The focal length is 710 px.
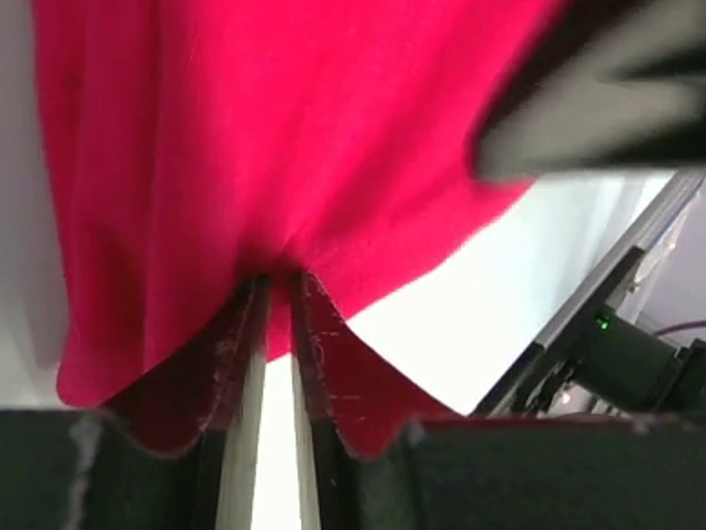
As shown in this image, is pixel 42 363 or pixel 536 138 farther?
pixel 536 138

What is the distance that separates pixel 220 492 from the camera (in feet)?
0.232

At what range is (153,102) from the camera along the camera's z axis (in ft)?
0.328

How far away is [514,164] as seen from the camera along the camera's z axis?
18.3 centimetres

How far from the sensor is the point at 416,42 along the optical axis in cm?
14.3

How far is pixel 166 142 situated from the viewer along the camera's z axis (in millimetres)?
102

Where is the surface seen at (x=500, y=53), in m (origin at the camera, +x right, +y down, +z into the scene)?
(0.035, -0.050, 0.169)

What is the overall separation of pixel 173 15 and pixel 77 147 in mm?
27

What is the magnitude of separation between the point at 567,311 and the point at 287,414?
357 mm

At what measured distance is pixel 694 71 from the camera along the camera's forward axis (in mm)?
173

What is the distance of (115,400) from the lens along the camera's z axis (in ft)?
0.273

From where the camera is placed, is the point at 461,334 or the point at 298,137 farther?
the point at 461,334

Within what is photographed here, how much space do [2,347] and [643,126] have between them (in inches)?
6.19

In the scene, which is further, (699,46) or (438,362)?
(438,362)

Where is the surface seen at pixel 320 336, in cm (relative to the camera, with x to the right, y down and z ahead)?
(-0.5, 1.0, 10.6)

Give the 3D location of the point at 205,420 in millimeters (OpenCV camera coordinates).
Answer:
(-16, 17, 76)

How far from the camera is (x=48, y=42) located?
93 millimetres

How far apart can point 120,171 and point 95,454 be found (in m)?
0.075

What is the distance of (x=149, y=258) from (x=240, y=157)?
0.073ft

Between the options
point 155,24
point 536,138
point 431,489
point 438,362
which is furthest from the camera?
point 438,362

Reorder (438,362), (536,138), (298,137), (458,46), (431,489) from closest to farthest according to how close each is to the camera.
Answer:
(431,489) → (298,137) → (458,46) → (536,138) → (438,362)

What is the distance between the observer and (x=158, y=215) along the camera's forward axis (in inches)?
4.26

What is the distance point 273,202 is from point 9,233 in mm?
46
